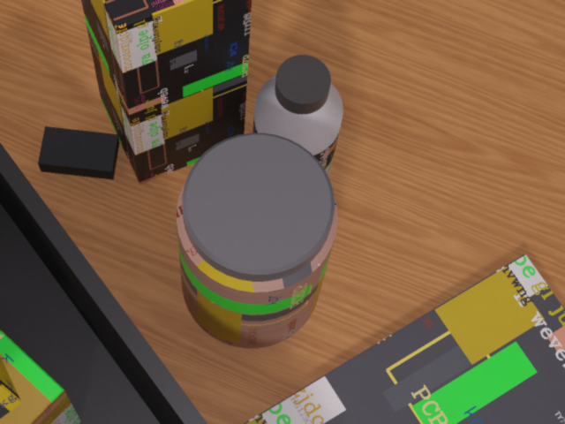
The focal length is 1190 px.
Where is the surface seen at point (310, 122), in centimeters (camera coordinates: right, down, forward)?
(1.5, -5.0, 65.6)

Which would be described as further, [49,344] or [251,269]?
[49,344]

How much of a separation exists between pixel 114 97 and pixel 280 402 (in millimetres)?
200

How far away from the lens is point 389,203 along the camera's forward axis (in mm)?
747

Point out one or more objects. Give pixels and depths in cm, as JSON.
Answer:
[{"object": "block", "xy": [79, 153], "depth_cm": 73.4}]

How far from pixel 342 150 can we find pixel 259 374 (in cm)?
15.5

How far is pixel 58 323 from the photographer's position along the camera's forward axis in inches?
27.73

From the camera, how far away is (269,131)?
66.6 cm

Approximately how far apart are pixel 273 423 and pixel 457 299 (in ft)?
0.44

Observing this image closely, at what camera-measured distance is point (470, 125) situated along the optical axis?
77.0 cm

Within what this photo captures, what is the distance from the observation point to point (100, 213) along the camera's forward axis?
73.4 cm

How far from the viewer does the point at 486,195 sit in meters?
0.75

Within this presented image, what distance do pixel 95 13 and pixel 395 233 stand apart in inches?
9.45

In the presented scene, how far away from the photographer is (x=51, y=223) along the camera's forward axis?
1.979ft

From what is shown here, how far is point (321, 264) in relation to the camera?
611 mm

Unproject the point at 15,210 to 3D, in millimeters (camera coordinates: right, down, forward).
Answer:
(-151, -1, 670)

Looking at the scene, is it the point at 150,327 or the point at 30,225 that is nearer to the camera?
the point at 30,225

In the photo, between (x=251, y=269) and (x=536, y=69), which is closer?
(x=251, y=269)
